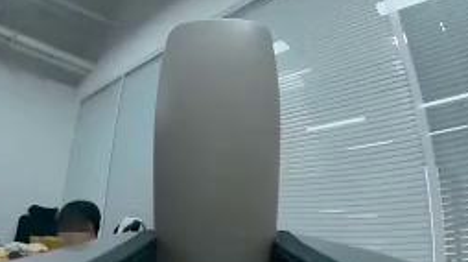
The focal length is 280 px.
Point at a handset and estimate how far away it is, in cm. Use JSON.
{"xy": [218, 229], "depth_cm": 8.8}
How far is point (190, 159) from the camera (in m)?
0.09
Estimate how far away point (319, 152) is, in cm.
103.5
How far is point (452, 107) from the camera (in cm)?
74.6
